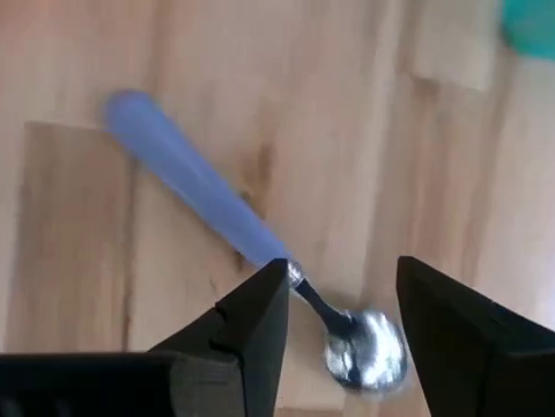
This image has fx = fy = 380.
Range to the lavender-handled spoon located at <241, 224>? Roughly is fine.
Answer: 145 mm.
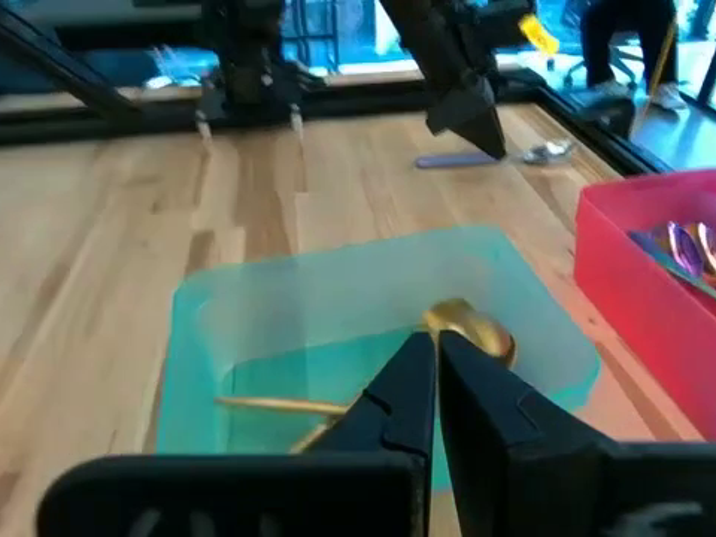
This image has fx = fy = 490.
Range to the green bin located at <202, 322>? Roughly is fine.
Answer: 270 mm.
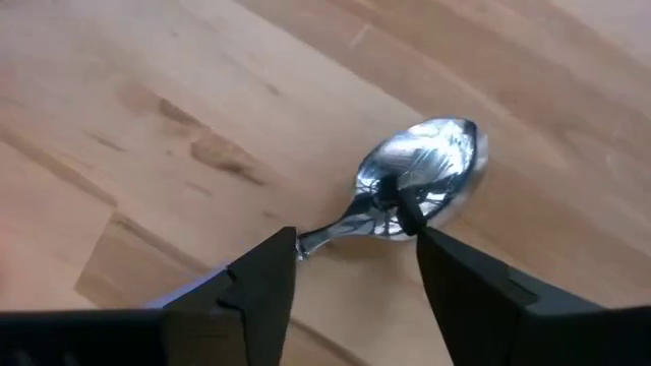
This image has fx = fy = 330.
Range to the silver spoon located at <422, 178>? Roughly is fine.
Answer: 106 mm.
